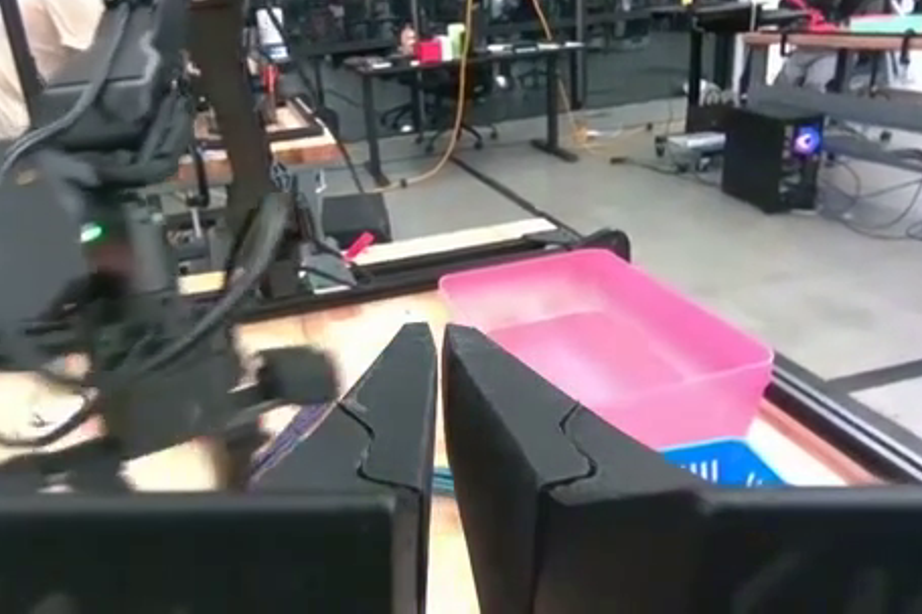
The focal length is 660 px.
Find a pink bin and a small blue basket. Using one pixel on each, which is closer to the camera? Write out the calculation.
Pink bin: at (675, 390), depth ≈ 45.3 cm
Small blue basket: at (720, 461), depth ≈ 40.7 cm
Depths: 40.7 < 45.3
Closer to the camera: small blue basket
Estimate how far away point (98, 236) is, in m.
0.306
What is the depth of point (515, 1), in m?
4.796
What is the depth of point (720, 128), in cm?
404.9
